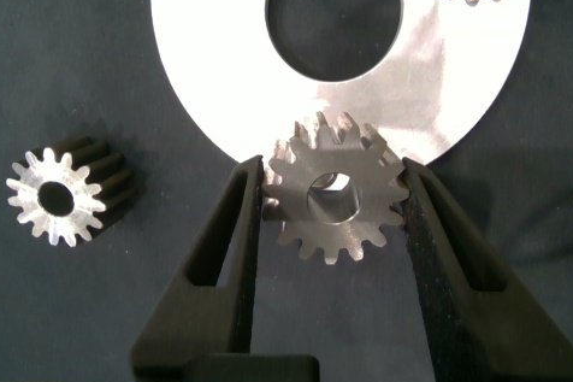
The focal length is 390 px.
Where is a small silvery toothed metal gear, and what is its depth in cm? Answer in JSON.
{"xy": [74, 188], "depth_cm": 15.2}
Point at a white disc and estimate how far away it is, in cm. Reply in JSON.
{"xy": [424, 94], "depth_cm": 15.0}
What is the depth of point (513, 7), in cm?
13.9
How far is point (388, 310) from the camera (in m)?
0.186
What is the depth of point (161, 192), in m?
0.176
